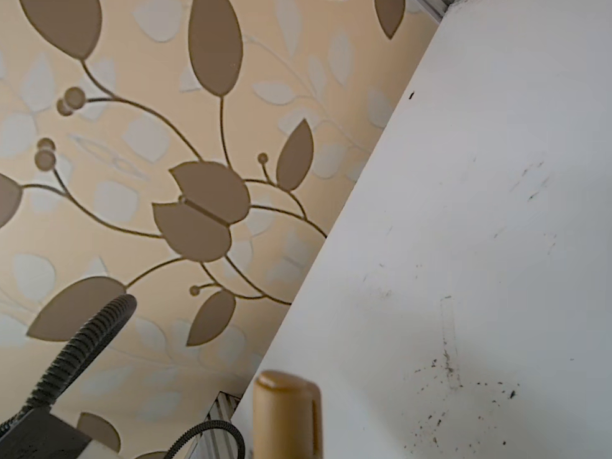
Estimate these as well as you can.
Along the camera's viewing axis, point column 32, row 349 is 61 cm out.
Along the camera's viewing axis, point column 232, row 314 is 71 cm out.
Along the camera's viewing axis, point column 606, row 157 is 34 cm out.
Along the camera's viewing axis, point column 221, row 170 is 66 cm out.
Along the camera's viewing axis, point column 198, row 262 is 68 cm out.
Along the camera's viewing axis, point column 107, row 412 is 67 cm out.
